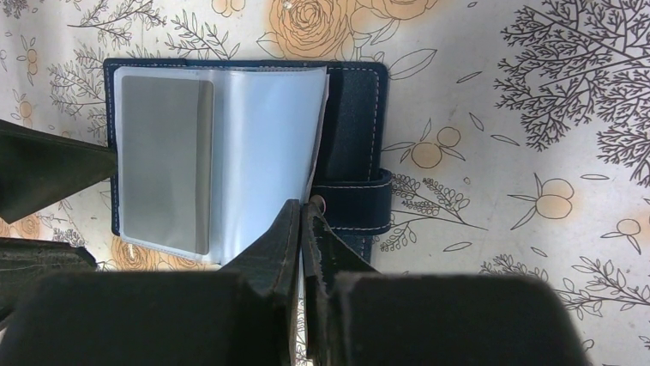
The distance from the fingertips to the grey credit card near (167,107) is 0.09 m.
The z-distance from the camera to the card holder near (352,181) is 0.15 m.
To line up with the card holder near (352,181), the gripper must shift right.
